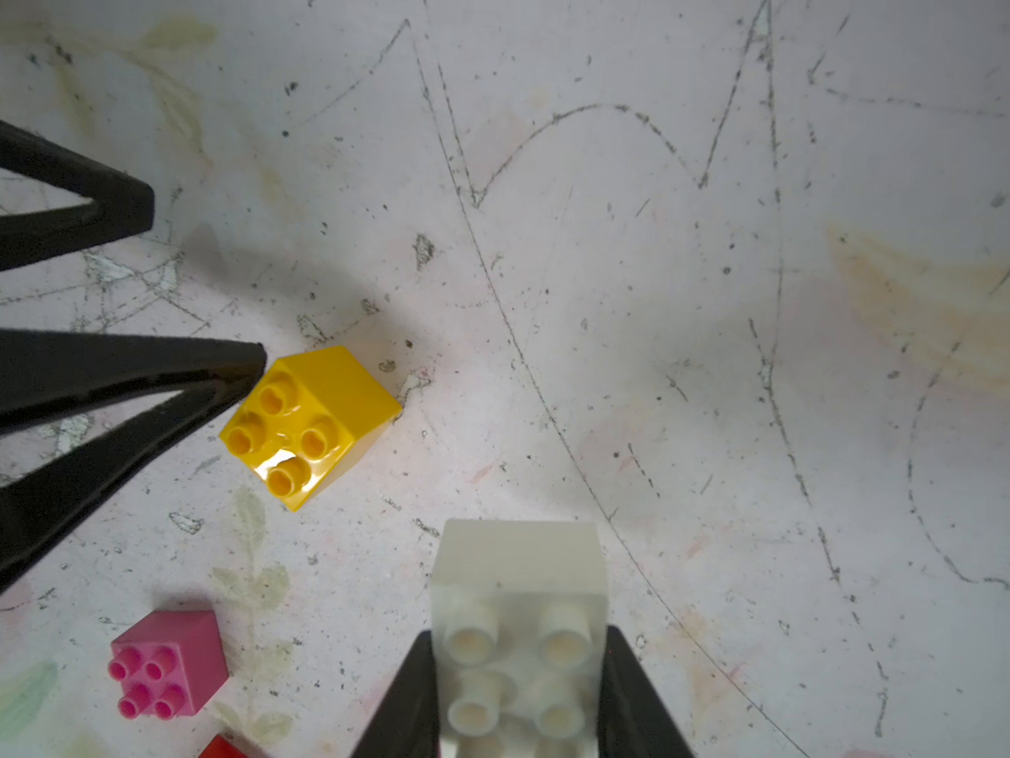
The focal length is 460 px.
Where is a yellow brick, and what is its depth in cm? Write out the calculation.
Pixel: (316, 410)
Endpoints: (256, 472), (361, 366)
Apparent span = sqrt((361 - 256)^2 + (472 - 366)^2) = 149 px
Physical span ≈ 4.5 cm
Distance from the camera = focal length * physical span / apparent span = 460 * 4.5 / 149 = 13.9 cm
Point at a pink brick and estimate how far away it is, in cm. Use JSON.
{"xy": [168, 666], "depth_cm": 17.9}
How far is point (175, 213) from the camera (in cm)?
16.6
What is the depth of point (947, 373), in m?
0.143
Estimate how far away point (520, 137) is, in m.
0.146
